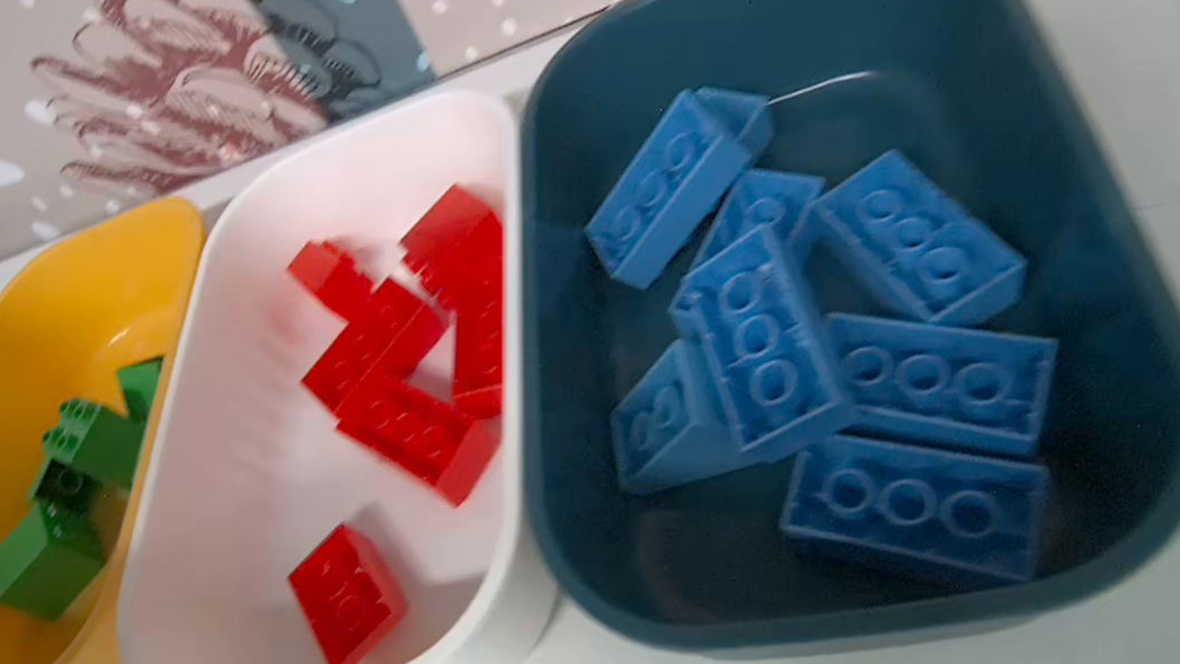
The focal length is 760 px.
1. Which of the dark teal plastic tub at (x=869, y=16) or the blue oblong lego at (x=914, y=510) would need the larger backdrop to be photographed in full? Answer in JSON.
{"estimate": "the dark teal plastic tub"}
2. Split the photo with one vertical cut so the small blue plastic studded brick at (x=711, y=133) and the blue oblong lego at (x=914, y=510) land in different parts: is the small blue plastic studded brick at (x=711, y=133) in the right or left part? Answer in JSON.
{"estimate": "left"}
3. Is the strip of image to the left of the white plastic tub at (x=253, y=481) wider than the strip to its right? Answer in JSON.
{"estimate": "no"}
4. Suppose the blue oblong lego at (x=914, y=510) gets towed away from the small blue plastic studded brick at (x=711, y=133). Which side of the blue oblong lego at (x=914, y=510) is at the back, right or left? Answer in JSON.
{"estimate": "left"}
5. Would the small blue plastic studded brick at (x=711, y=133) overhang the gripper less than the dark teal plastic tub at (x=869, y=16) does? Answer in JSON.
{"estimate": "yes"}
